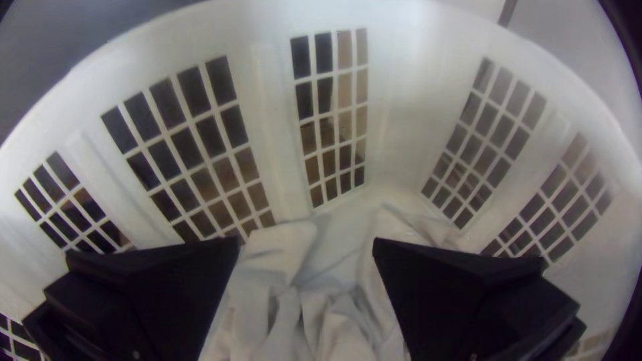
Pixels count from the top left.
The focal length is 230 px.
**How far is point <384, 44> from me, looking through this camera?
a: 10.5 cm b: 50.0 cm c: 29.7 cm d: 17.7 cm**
d

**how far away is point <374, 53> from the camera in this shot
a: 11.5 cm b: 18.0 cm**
b

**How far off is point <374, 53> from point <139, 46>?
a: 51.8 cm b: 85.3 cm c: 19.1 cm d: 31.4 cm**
c

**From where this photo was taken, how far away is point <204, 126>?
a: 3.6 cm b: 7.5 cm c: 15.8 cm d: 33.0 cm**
c

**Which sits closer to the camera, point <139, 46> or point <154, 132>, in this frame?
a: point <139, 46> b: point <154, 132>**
a

